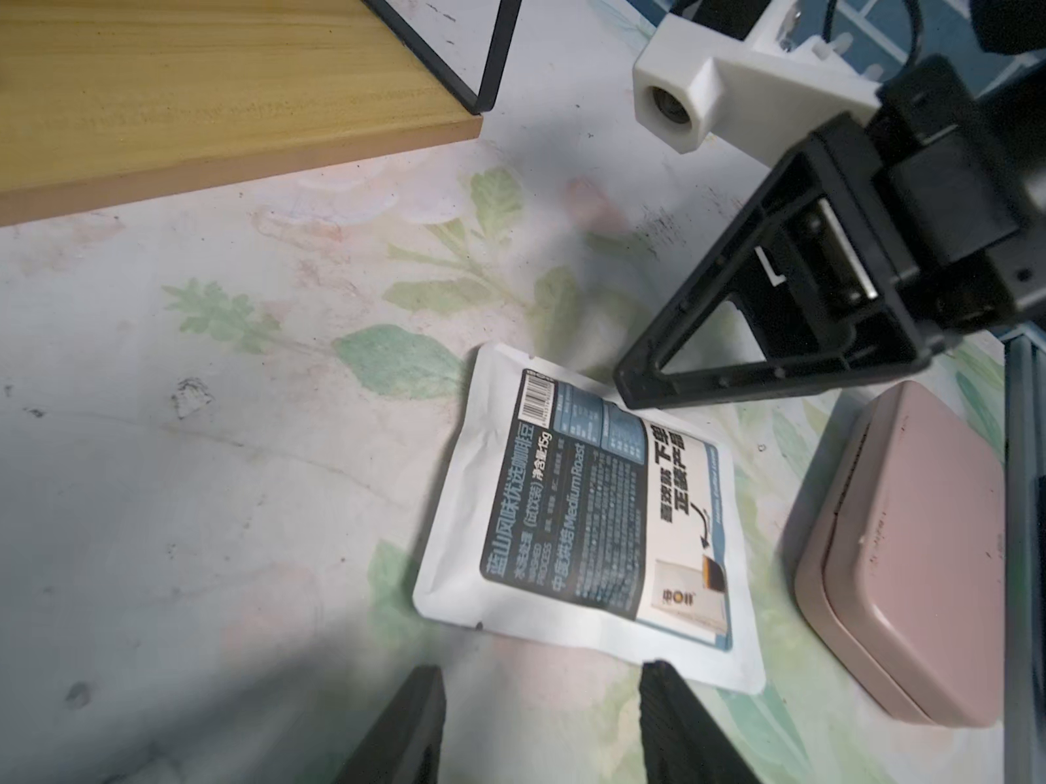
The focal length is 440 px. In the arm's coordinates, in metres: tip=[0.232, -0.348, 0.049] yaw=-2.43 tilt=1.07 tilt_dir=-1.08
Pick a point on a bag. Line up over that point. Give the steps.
Bag: at (587, 545)
Going straight down, the gripper lands at: (492, 679)
Offset right in the picture ≈ 0.029 m
Offset up in the picture ≈ 0.037 m
Picture right, in the arm's axes = (cos(yaw), sin(yaw)) = (cos(-2.43), sin(-2.43)) = (-0.757, -0.653)
Picture up, in the arm's axes = (-sin(yaw), cos(yaw)) = (0.653, -0.757)
Move = offset right × picture right + offset up × picture up = 0.029 × (-0.757, -0.653) + 0.037 × (0.653, -0.757) = (0.002, -0.047) m
Goal = tip + move = (0.232, -0.348) + (0.002, -0.047) = (0.234, -0.395) m
Distance to move = √(0.002² + (-0.047)²) = 0.047 m
Lined up already (within 0.02 m)? 0.047 ≥ 0.02, so no
